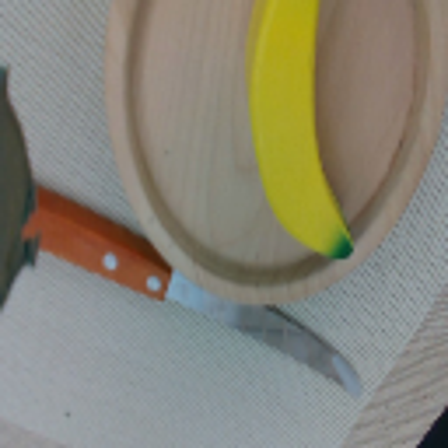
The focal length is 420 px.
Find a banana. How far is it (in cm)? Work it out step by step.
Position in the image: (299, 120)
Endpoints: (252, 136), (314, 127)
Size in the image = √((314 - 252)² + (136 - 127)²) = 63 px
Real size ≈ 2.1 cm
Depth = focal length × real size / size in the image = 420 × 2.1 / 63 = 14.0 cm
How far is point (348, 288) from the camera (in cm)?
20.0
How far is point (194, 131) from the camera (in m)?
0.164
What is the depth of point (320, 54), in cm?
15.5
